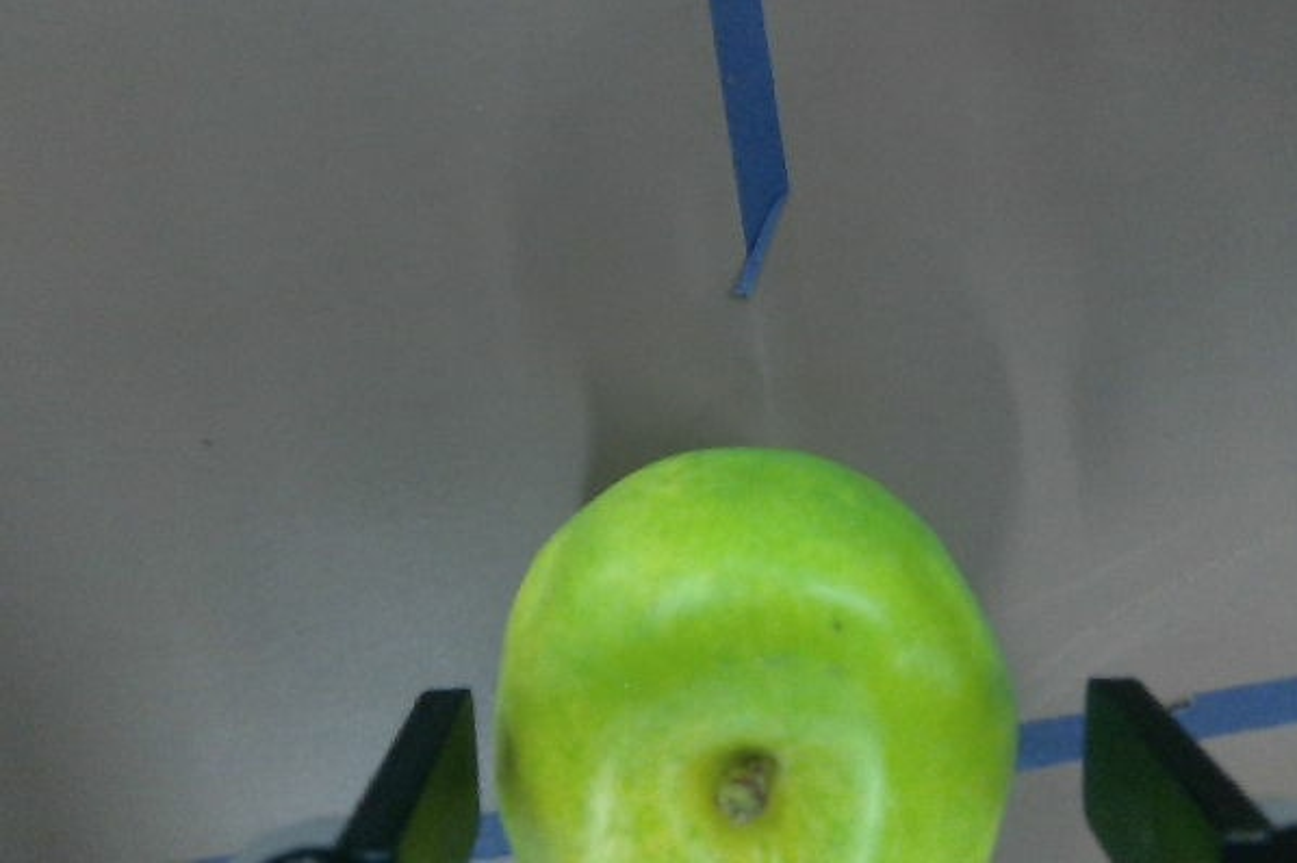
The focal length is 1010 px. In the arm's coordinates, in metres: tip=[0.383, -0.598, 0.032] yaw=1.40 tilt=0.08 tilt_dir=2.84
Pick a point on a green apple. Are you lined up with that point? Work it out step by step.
Green apple: at (762, 668)
Spot straight below the gripper: (772, 705)
Offset right in the image ≈ -0.002 m
Offset up in the image ≈ 0.014 m
Image right, in the arm's axes = (cos(yaw), sin(yaw)) = (cos(1.40), sin(1.40)) = (0.170, 0.985)
Image up, in the arm's axes = (-sin(yaw), cos(yaw)) = (-0.985, 0.170)
Move = offset right * image right + offset up * image up = -0.002 * (0.170, 0.985) + 0.014 * (-0.985, 0.170) = (-0.014, 0.000) m
Target = tip + move = (0.383, -0.598) + (-0.014, 0.000) = (0.369, -0.598) m
Length of the move = sqrt((-0.014)^2 + 0.000^2) = 0.014 m
Lined up (within 0.02 m)? 0.014 < 0.02, so yes
